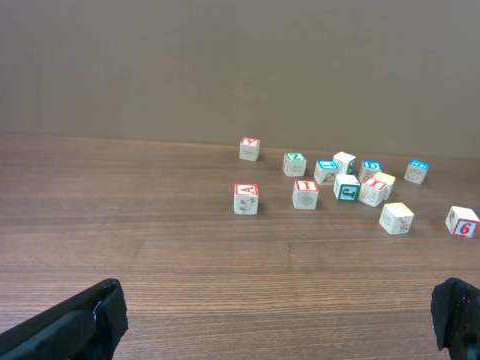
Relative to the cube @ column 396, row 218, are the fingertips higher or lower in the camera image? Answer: lower
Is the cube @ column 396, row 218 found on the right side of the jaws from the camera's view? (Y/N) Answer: Y
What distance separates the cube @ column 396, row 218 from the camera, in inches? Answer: 16.5in
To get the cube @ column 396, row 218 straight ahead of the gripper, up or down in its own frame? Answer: down
